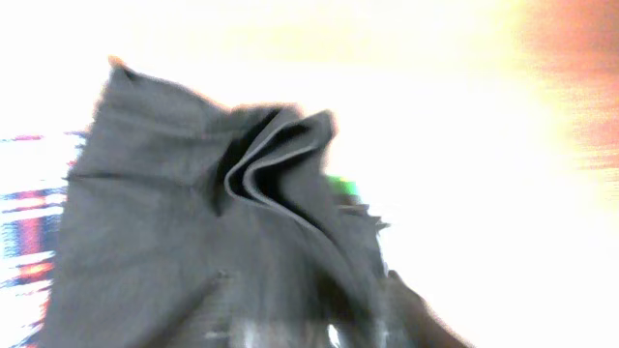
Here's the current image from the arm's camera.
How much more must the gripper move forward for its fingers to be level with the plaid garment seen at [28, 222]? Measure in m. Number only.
0.119

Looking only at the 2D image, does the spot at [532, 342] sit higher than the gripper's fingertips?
no

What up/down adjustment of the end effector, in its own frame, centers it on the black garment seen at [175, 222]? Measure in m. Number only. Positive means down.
0.074

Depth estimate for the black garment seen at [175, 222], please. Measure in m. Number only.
0.253

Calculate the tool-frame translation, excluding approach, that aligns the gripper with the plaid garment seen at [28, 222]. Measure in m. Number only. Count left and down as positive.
0.208, 0.061

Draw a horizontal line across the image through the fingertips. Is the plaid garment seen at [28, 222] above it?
yes

